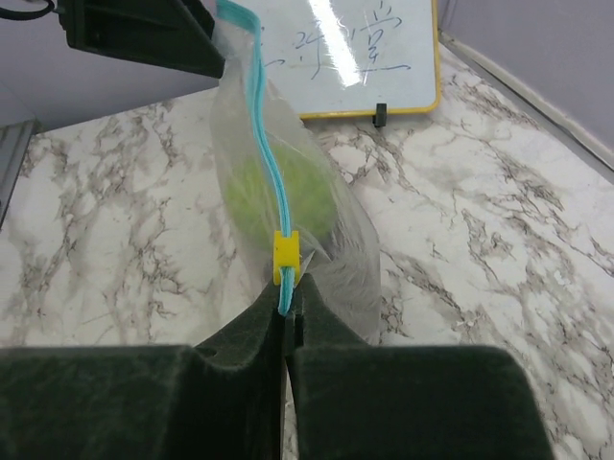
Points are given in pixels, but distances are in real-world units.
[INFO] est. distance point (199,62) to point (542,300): 34.0 cm
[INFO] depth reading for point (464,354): 3.4 cm
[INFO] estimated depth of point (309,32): 52.2 cm
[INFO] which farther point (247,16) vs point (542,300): point (542,300)
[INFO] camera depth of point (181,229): 44.2 cm
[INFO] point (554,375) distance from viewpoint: 29.5 cm
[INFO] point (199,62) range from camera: 23.6 cm
